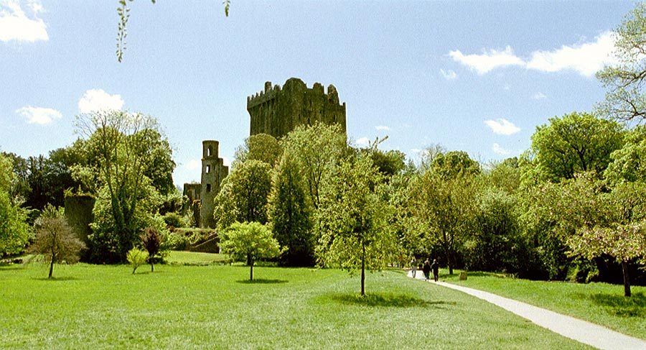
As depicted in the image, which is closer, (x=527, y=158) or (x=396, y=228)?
(x=396, y=228)

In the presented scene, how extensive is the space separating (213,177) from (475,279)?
185ft

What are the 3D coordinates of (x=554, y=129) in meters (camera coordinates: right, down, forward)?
(17.12, -3.40, 35.97)

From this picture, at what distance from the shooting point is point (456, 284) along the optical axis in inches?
1153

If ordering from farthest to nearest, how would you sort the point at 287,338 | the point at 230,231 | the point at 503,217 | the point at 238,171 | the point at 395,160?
1. the point at 395,160
2. the point at 238,171
3. the point at 503,217
4. the point at 230,231
5. the point at 287,338

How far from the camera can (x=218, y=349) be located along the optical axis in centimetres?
1081

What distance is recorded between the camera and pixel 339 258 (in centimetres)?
2162

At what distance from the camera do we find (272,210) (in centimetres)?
4784

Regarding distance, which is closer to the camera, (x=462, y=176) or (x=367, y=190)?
(x=367, y=190)

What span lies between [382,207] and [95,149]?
44.5 meters

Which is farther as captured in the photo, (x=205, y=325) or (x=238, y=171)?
(x=238, y=171)

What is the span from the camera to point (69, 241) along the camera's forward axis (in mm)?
30203

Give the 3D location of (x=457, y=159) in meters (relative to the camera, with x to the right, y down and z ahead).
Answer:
(19.51, -2.29, 70.50)

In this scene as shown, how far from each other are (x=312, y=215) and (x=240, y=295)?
2700 cm

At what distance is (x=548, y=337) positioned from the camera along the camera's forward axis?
12.7m

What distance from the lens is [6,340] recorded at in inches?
453

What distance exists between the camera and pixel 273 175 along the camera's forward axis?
162 feet

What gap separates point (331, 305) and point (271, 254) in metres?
14.9

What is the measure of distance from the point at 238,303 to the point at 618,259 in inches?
584

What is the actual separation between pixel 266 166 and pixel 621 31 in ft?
121

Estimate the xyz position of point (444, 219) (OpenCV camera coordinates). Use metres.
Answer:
(9.41, 3.44, 37.62)

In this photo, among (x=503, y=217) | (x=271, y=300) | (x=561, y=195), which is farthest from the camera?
(x=503, y=217)

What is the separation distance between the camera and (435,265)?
31875mm
